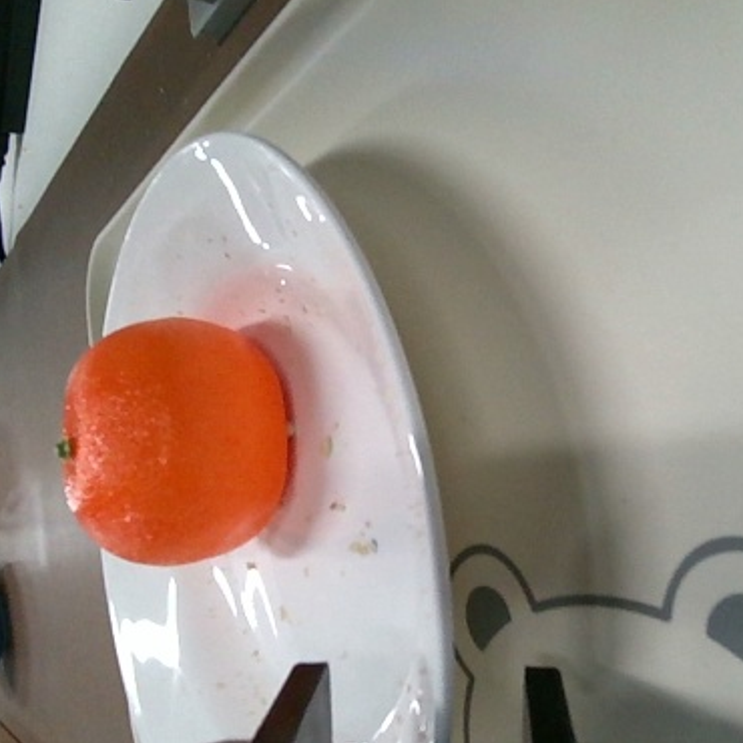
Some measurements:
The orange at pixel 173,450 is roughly 2.5 inches across.
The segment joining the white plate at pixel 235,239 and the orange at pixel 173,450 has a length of 2.6 inches.
